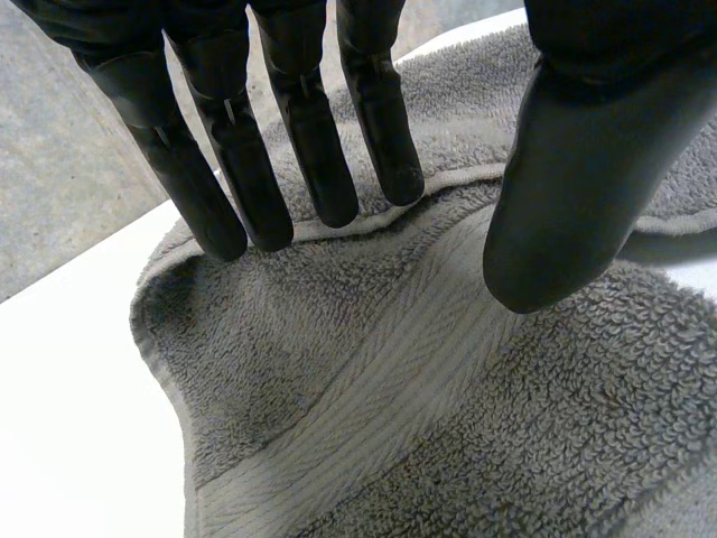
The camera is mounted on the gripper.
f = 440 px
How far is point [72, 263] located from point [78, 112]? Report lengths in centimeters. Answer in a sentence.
They're about 19.5 centimeters apart.
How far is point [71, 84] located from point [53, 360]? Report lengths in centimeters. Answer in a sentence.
They're about 40.3 centimeters apart.
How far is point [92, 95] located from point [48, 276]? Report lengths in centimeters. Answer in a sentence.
They're about 24.0 centimeters apart.
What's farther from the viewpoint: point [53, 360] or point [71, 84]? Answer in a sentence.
Point [71, 84], it's more distant.
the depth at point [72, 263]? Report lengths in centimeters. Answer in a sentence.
It's 55.4 centimeters away.
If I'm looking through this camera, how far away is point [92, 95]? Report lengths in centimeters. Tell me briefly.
About 56.5 centimeters.
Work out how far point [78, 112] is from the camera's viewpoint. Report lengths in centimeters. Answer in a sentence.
It's roughly 56.1 centimeters from the lens.
